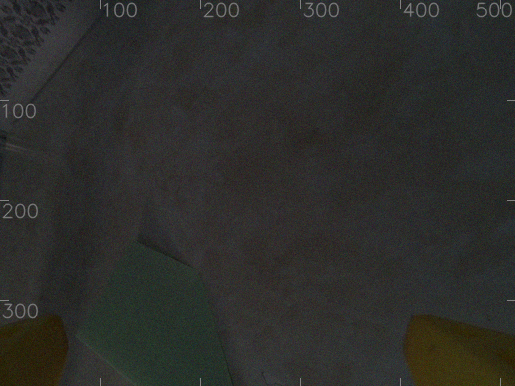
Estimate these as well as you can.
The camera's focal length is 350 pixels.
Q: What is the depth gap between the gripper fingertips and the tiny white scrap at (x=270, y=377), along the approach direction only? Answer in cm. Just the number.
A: 7.4
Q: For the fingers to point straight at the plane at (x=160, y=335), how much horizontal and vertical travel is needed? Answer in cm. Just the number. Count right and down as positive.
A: -5.9, 13.9
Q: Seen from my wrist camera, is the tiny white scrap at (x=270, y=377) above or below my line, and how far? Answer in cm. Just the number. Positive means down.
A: 11.5
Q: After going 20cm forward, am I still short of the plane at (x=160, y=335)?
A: No
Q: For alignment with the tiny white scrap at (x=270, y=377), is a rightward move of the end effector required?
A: Yes
